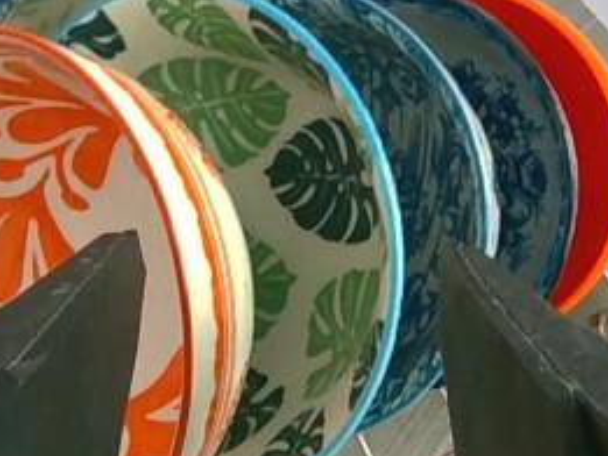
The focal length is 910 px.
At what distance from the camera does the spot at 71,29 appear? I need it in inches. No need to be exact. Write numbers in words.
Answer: Nine inches.
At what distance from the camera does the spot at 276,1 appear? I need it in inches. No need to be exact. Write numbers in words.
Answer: Nine inches.
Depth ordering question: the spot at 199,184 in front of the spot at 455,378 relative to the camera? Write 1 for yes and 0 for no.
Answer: 0
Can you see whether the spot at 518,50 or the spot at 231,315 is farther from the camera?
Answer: The spot at 518,50.
